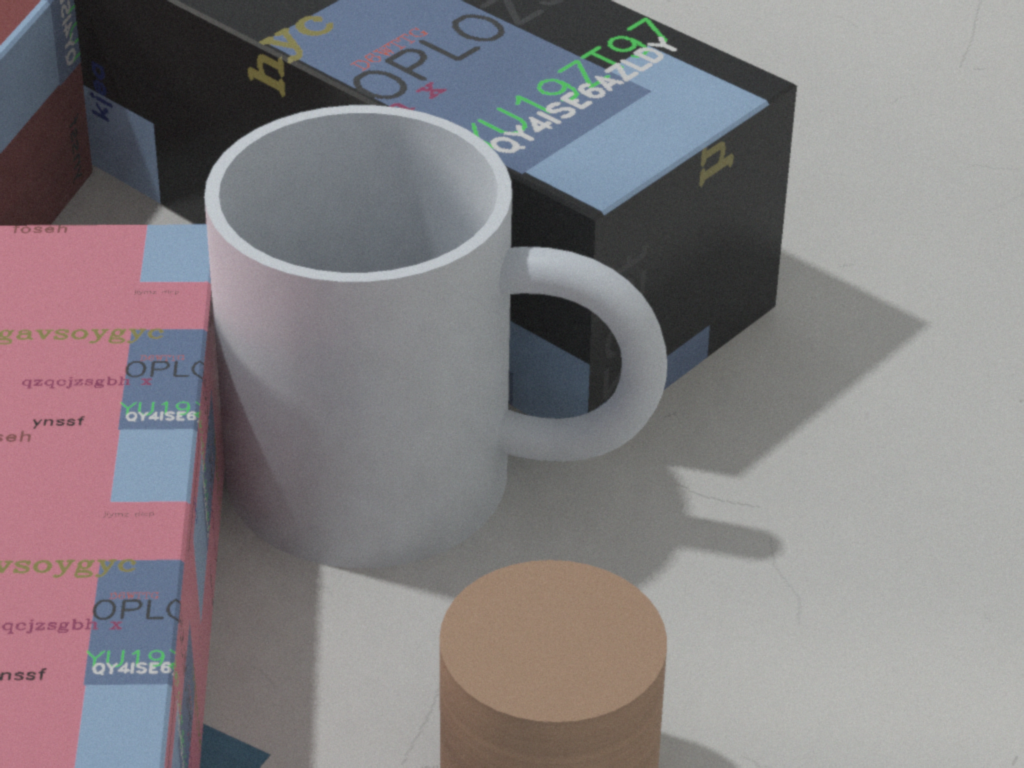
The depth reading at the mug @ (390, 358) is 21.5 in.
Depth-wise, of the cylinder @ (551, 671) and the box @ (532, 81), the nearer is the cylinder.
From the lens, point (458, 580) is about 22.9 in away.
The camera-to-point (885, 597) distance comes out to 22.8 in.
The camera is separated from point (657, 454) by 24.3 in.
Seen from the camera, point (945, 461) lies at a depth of 24.2 in.
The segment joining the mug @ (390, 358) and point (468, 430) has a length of 1.3 in.
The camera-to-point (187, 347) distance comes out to 22.0 in.
